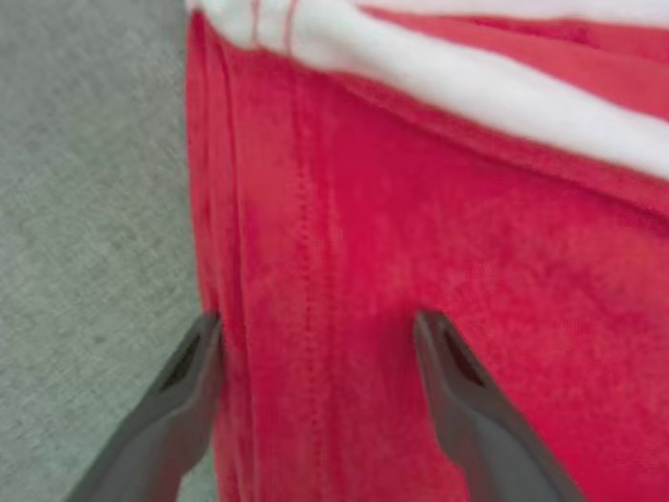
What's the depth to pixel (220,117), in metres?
About 0.104 m from the camera.

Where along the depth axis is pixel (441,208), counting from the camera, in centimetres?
11.5 cm, roughly.

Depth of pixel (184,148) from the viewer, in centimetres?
The depth is 11.5 cm.

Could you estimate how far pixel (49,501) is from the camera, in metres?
0.110 m from the camera.

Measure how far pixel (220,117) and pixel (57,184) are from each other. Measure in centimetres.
Best guess: 4.6 cm.

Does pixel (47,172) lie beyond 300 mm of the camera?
No

